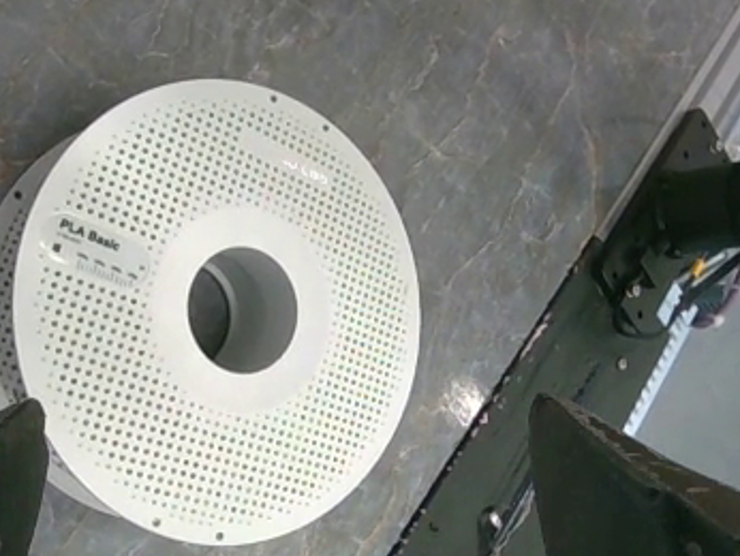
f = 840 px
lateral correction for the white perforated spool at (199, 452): left
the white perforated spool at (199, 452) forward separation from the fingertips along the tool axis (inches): 4
